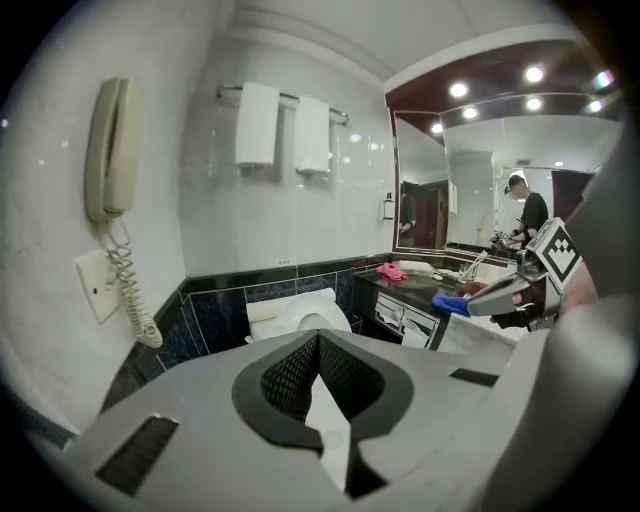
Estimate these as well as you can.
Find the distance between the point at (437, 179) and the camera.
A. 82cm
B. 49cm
A. 82cm
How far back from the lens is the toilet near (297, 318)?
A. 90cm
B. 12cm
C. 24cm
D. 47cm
D. 47cm
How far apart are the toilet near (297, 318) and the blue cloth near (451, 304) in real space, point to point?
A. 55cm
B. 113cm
A. 55cm
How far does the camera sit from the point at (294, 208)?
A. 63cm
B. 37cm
A. 63cm
